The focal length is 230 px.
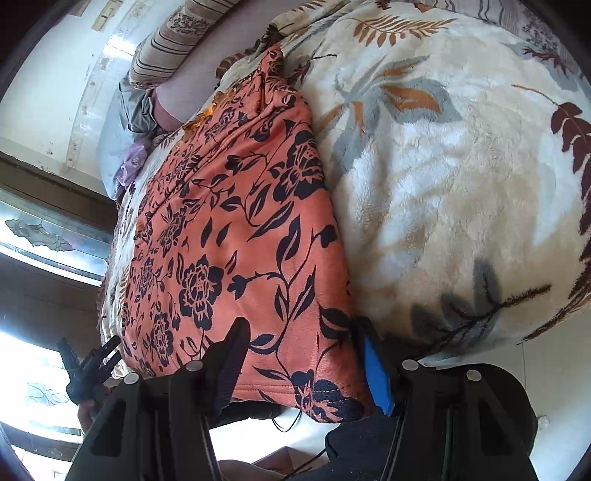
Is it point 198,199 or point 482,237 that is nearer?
point 482,237

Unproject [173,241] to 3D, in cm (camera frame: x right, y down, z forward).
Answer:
(-16.7, -2.6, 26.7)

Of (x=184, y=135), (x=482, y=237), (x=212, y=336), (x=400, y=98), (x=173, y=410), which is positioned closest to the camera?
(x=173, y=410)

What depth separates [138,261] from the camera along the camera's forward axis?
1.228 ft

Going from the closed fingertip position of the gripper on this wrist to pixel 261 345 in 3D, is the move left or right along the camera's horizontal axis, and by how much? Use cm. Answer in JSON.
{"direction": "left", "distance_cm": 2.7}

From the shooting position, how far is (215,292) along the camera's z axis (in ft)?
0.588

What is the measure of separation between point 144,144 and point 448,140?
0.904m

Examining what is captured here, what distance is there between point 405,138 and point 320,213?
7.3cm

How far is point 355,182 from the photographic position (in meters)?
0.127

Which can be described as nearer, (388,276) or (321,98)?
(388,276)

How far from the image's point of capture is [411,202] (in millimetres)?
107

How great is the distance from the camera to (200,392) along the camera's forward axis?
59 millimetres

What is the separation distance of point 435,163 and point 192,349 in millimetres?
248

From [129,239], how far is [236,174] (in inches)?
21.60

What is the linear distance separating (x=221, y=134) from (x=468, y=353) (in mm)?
349

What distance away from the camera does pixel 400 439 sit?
39mm

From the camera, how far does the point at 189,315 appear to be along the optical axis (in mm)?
203

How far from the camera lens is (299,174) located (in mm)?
149

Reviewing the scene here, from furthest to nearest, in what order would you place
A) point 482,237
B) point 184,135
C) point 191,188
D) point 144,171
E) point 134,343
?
point 144,171 > point 184,135 > point 134,343 > point 191,188 > point 482,237

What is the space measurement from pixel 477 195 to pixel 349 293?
8.5 cm

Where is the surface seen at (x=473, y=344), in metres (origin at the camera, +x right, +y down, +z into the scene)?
(0.094, 0.045, 0.090)

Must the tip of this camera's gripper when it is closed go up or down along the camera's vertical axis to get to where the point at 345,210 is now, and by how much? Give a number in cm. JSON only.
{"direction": "up", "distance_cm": 6.5}

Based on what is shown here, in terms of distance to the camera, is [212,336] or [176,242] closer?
[212,336]

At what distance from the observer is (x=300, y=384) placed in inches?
5.15

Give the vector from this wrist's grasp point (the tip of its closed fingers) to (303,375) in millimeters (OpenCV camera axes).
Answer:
(2, 35, 0)

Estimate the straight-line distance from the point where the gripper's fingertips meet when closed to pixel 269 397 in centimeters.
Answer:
7.8

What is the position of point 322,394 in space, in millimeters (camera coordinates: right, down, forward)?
(11, 63, 94)
